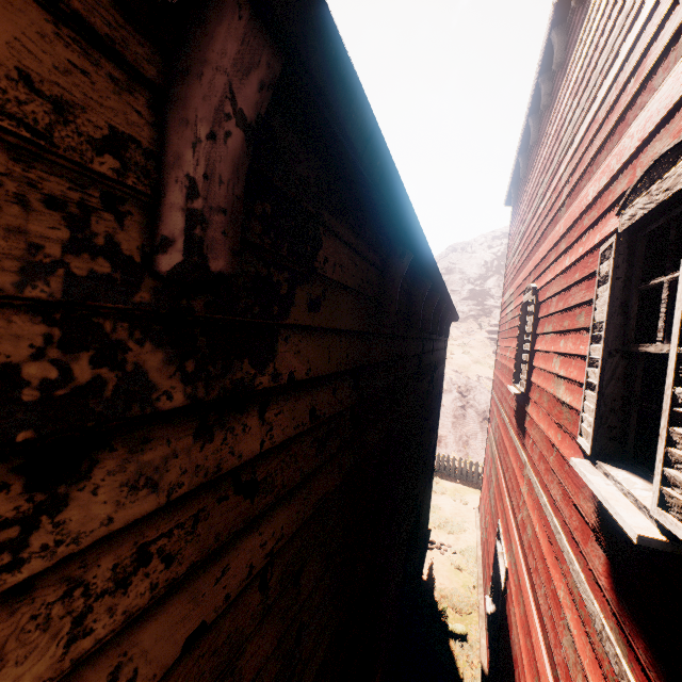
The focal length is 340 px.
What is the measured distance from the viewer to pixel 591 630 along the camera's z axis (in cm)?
199

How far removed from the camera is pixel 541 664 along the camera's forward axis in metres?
2.84

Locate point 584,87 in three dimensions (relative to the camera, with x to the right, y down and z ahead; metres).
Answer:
(2.49, -2.59, 3.49)

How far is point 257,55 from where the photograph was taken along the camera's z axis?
26.5 inches

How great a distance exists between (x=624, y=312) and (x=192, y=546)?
2.46 metres

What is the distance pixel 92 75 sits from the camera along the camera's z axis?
55cm

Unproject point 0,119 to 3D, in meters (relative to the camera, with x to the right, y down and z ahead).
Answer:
(-0.44, -0.28, 0.44)

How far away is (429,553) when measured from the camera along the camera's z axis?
34.1 feet

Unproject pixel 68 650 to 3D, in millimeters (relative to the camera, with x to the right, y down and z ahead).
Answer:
(-473, 537, 592)

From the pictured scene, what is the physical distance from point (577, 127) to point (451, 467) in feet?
50.8

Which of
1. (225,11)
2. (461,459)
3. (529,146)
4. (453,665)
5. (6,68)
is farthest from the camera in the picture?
(461,459)

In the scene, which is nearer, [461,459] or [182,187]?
[182,187]

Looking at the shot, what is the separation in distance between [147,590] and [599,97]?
4.37 meters

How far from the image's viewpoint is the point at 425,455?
6.98m

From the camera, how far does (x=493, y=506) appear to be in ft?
24.1

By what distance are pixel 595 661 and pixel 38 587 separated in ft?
9.05

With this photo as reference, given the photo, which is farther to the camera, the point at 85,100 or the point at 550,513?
the point at 550,513

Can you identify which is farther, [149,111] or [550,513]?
[550,513]

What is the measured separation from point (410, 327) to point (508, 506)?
3.92m

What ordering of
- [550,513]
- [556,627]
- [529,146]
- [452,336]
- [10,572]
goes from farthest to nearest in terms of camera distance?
[452,336], [529,146], [550,513], [556,627], [10,572]

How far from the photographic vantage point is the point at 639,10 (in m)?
2.29

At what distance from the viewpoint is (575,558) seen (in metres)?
2.37

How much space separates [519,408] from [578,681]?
3.72 metres
